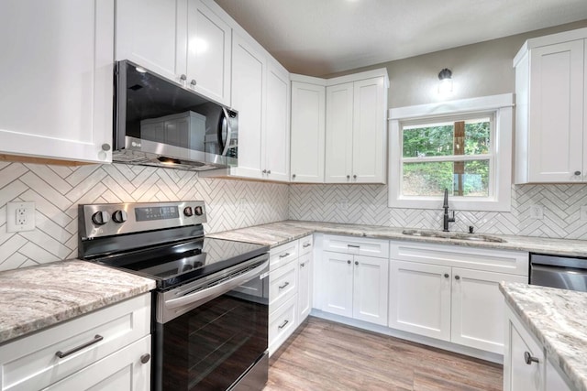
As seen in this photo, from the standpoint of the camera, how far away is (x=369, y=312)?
233 cm

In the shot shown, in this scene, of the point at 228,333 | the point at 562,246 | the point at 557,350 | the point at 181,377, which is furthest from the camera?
the point at 562,246

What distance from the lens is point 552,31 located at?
2205 mm

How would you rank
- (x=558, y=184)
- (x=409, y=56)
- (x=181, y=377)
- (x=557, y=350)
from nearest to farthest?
(x=557, y=350) < (x=181, y=377) < (x=558, y=184) < (x=409, y=56)

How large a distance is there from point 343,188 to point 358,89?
1.07 m

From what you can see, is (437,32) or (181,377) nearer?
(181,377)

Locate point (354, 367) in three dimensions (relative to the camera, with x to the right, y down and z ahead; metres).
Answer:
(0.44, 1.24, 1.88)

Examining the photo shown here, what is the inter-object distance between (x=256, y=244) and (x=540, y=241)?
2172 mm

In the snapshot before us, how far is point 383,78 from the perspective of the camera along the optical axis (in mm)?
2555

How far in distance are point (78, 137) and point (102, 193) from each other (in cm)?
47

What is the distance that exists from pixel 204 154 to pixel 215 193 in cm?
68

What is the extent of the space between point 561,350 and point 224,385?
4.39ft

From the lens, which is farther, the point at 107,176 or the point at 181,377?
the point at 107,176

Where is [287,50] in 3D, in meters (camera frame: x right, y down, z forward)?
(-0.06, -1.46, 2.63)

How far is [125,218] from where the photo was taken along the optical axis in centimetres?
144

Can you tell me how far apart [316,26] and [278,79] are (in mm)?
552

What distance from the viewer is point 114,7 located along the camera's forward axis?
1153mm

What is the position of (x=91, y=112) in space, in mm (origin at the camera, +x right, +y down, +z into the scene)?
(-836, -345, 1079)

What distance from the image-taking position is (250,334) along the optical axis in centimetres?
153

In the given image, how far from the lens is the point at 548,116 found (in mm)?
1972

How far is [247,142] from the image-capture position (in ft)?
6.84

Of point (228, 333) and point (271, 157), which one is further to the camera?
point (271, 157)

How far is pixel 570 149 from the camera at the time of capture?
6.29 feet
